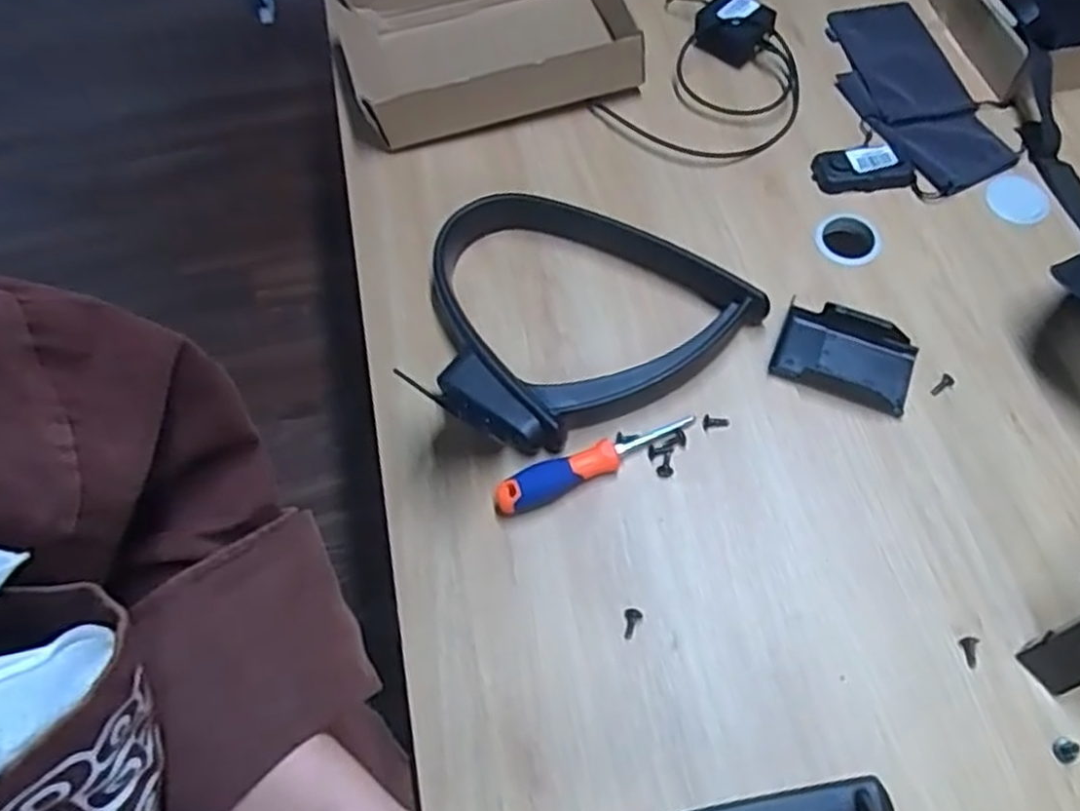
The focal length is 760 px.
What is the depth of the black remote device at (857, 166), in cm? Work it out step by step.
Edges: (812, 178), (910, 165)
Real size across the line of sight ≈ 10.9 cm
Apparent size = √((910 - 812)² + (178 - 165)²) = 99 px
Distance = focal length · real size / apparent size = 760 · 10.9 / 99 = 83.7 cm
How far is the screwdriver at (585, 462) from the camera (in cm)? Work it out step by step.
Edges: (495, 507), (694, 416)
Real size across the line of sight ≈ 18.8 cm
Apparent size = √((694 - 495)² + (507 - 416)²) = 219 px
Distance = focal length · real size / apparent size = 760 · 18.8 / 219 = 65.2 cm
